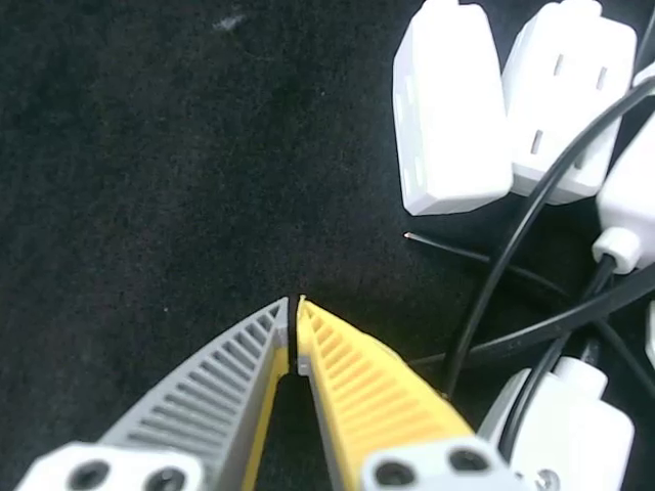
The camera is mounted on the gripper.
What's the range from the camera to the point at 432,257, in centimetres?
13 cm

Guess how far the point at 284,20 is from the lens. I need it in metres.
0.13 m

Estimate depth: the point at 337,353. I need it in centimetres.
10 cm

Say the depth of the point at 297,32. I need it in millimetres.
132 mm

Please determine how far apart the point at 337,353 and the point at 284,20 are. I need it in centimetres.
9 cm

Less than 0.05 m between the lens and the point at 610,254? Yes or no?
no

